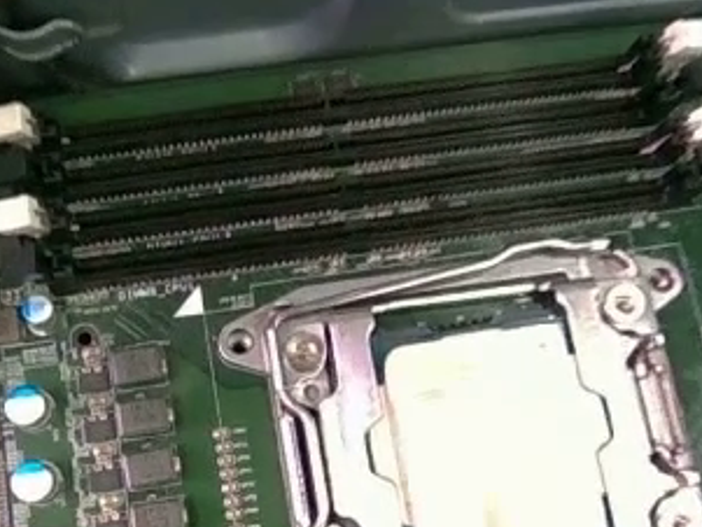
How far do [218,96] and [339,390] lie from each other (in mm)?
72

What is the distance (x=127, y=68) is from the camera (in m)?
0.21

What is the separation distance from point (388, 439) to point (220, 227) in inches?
2.27

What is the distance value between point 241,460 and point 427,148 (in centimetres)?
8.0

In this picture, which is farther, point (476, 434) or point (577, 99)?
point (577, 99)

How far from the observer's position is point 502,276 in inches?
8.02

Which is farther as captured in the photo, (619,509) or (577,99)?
(577,99)

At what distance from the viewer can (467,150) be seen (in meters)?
0.21

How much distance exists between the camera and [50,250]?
0.18m

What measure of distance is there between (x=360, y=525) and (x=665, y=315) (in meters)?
0.08

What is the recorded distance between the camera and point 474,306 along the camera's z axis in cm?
20.2

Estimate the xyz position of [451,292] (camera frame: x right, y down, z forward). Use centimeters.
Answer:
(2.1, 0.6, 19.9)

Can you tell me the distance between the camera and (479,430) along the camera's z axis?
18.9 cm

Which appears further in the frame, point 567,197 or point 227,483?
point 567,197

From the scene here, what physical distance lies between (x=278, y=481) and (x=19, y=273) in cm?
6.7

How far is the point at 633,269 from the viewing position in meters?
0.21

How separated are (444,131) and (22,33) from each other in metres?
0.09

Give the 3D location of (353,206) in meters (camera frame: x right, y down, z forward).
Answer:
(0.000, -0.013, 0.206)

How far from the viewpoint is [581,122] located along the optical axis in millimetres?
217

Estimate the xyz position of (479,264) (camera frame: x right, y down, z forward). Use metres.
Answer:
(0.027, 0.000, 0.204)

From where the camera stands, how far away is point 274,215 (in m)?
0.20
